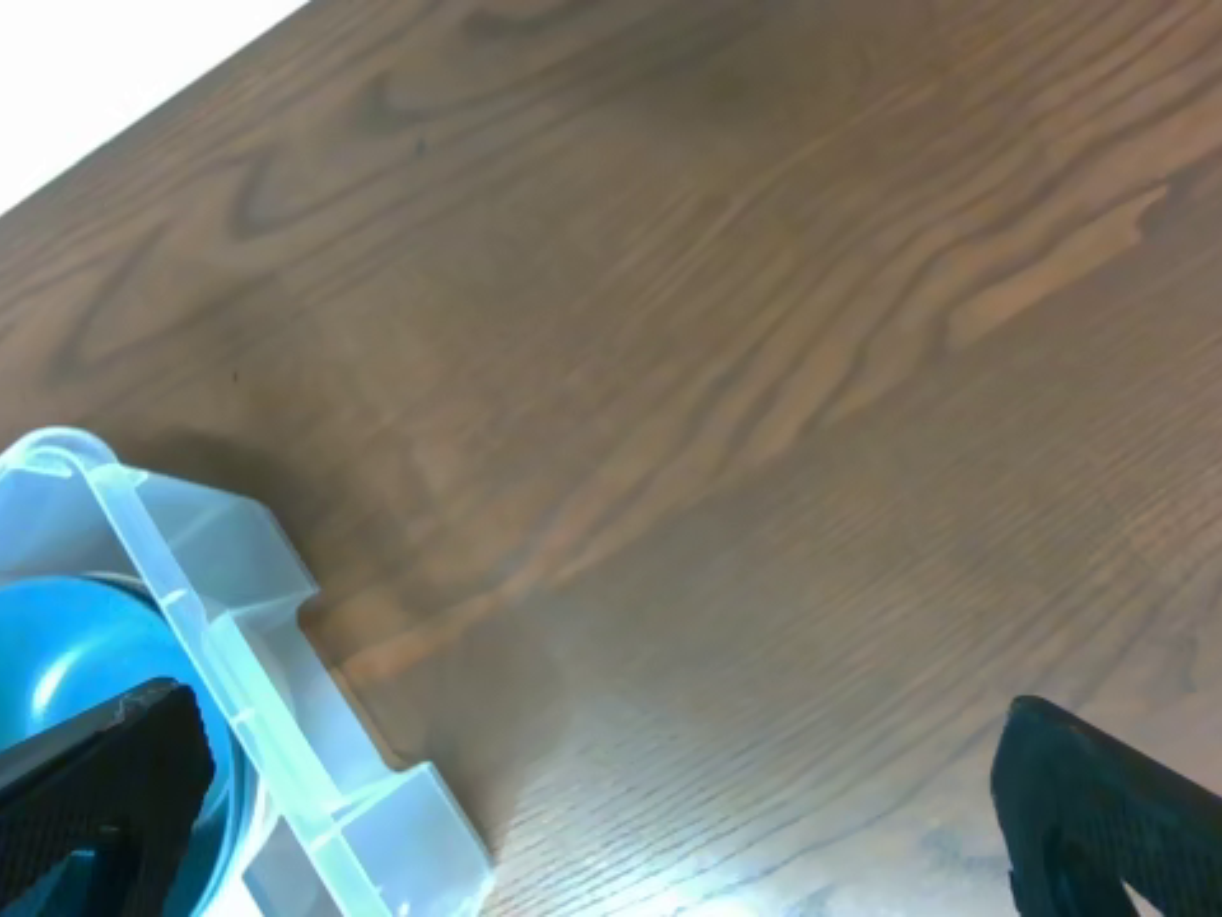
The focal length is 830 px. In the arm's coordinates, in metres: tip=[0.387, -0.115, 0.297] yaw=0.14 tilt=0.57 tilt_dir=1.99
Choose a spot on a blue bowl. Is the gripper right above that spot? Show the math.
Blue bowl: at (54, 640)
Spot straight below the gripper: (704, 603)
Error right in the image ≈ -0.305 m
Error up in the image ≈ -0.019 m
Image right, in the arm's axes = (cos(yaw), sin(yaw)) = (cos(0.14), sin(0.14)) = (0.990, 0.140)
Image up, in the arm's axes = (-sin(yaw), cos(yaw)) = (-0.140, 0.990)
Move = error right × image right + error up × image up = -0.305 × (0.990, 0.140) + (-0.019) × (-0.140, 0.990) = (-0.299, -0.062) m
Target = tip + move = (0.387, -0.115) + (-0.299, -0.062) = (0.088, -0.177) m
Length of the move = √((-0.299)² + (-0.062)²) = 0.305 m
Lined up (within 0.02 m)? 0.305 ≥ 0.02, so no
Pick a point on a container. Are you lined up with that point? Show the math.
Container: at (372, 849)
Spot straight below the gripper: (704, 603)
Error right in the image ≈ -0.124 m
Error up in the image ≈ -0.091 m
Image right, in the arm's axes = (cos(yaw), sin(yaw)) = (cos(0.14), sin(0.14)) = (0.990, 0.140)
Image up, in the arm's axes = (-sin(yaw), cos(yaw)) = (-0.140, 0.990)
Move = error right × image right + error up × image up = -0.124 × (0.990, 0.140) + (-0.091) × (-0.140, 0.990) = (-0.110, -0.107) m
Target = tip + move = (0.387, -0.115) + (-0.110, -0.107) = (0.277, -0.222) m
Length of the move = √((-0.110)² + (-0.107)²) = 0.153 m
Lined up (within 0.02 m)? 0.153 ≥ 0.02, so no
